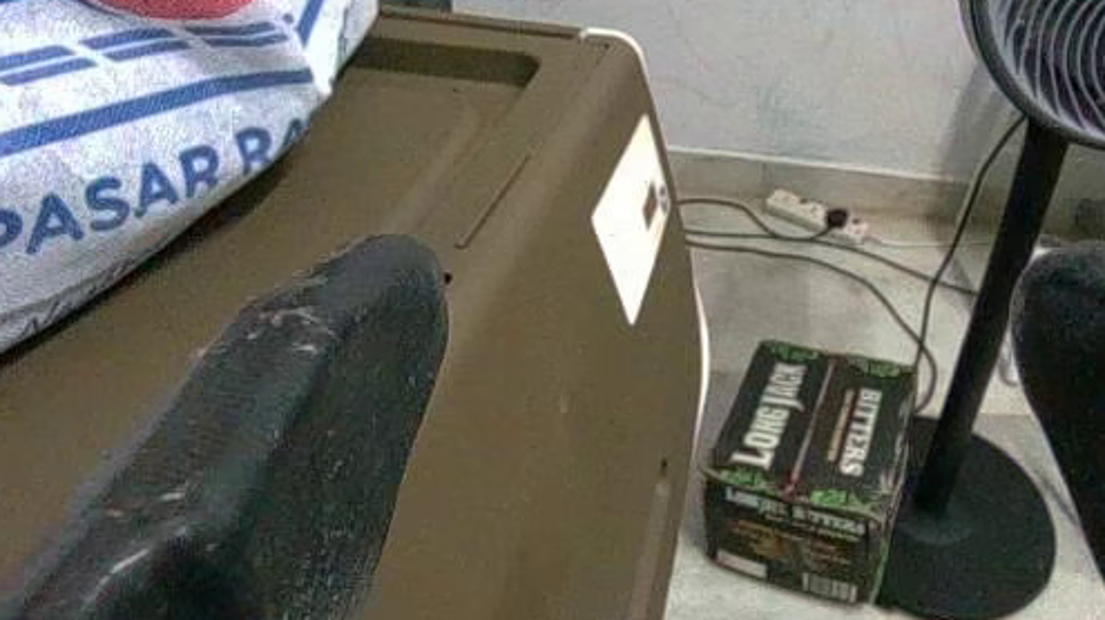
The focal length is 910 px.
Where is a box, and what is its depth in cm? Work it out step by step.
Location: (804, 473)
Opposite edges: (779, 582), (830, 354)
Span in pixels = sqrt((830 - 779)^2 + (582 - 354)^2) = 234 px
Actual span ≈ 25.3 cm
Distance = focal length * actual span / span in pixels = 910 * 25.3 / 234 = 98.4 cm
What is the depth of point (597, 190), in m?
0.333
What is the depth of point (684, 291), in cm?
43.9
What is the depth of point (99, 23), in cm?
23.5
